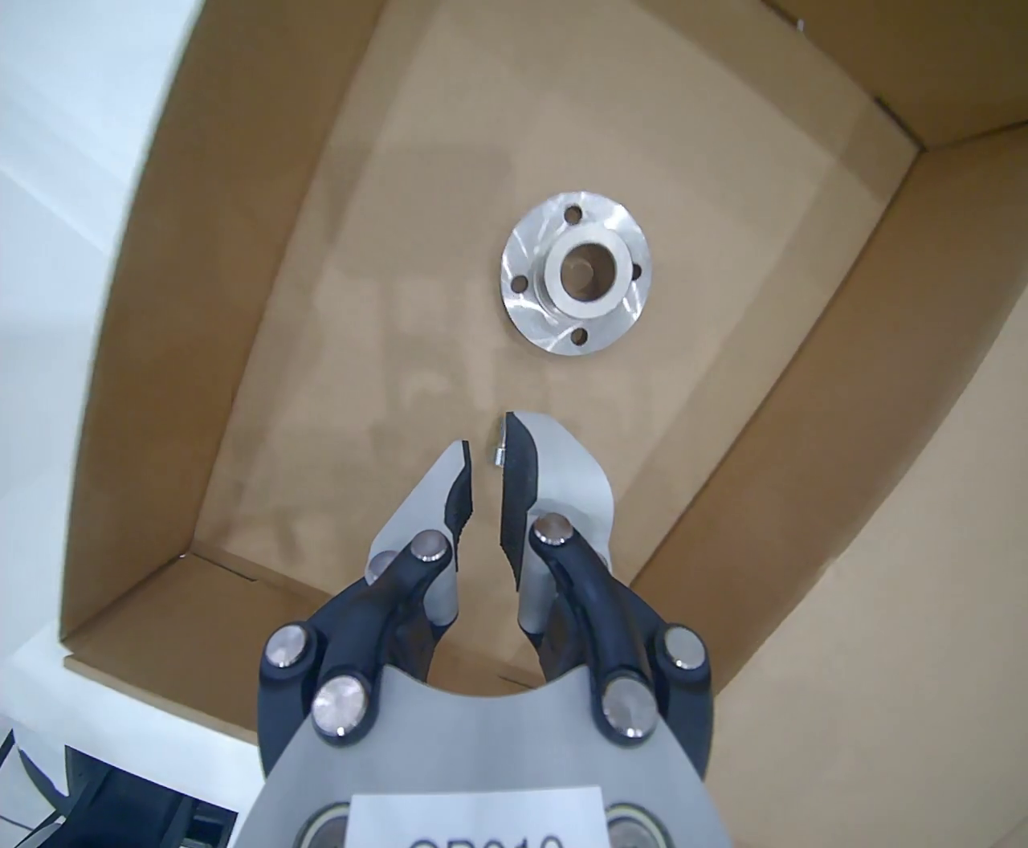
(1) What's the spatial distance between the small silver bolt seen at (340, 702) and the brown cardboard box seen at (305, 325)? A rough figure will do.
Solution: Just about 14 cm.
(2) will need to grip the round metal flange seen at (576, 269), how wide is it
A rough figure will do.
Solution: Just about 6 cm.
